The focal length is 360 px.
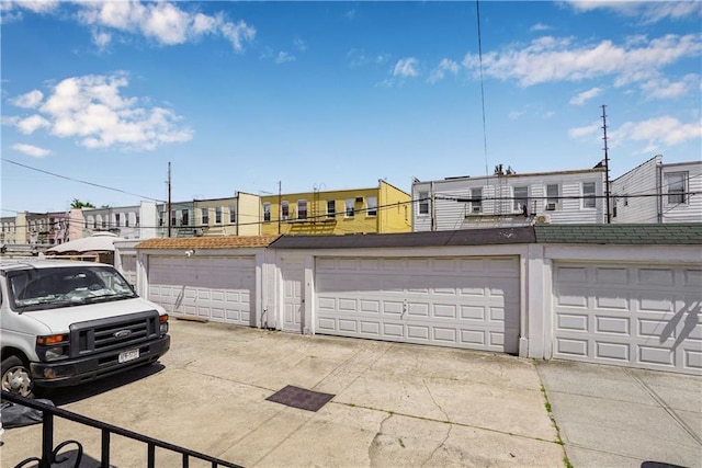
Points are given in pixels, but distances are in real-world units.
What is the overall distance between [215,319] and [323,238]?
4.92 m

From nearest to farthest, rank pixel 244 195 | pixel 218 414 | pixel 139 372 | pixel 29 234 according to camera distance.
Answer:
pixel 218 414, pixel 139 372, pixel 244 195, pixel 29 234

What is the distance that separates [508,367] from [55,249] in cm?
1962

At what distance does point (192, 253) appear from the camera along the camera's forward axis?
41.2ft

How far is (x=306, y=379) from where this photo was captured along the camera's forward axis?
22.6 ft

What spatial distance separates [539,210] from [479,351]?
61.7 feet

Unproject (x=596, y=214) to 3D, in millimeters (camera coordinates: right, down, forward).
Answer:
(15827, -1275, 23078)

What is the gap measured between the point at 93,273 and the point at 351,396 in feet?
18.6

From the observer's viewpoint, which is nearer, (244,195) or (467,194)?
(467,194)

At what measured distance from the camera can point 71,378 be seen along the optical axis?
5480 mm

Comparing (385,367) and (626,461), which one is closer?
(626,461)

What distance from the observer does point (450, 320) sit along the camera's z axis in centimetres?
901

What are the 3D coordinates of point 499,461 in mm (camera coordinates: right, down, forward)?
(1793, 2752, 4312)

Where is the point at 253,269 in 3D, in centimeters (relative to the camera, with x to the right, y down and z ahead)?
(-312, 113, 1148)

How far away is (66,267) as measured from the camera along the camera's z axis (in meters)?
6.80

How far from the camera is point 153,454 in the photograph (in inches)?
90.8

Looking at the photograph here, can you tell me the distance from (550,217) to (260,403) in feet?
77.4

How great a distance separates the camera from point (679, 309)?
730 cm

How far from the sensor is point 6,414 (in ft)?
15.8

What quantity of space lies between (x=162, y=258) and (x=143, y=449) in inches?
397

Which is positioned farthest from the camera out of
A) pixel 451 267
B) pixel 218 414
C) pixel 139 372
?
pixel 451 267

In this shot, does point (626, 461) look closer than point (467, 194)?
Yes

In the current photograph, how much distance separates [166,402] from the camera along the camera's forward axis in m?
5.87
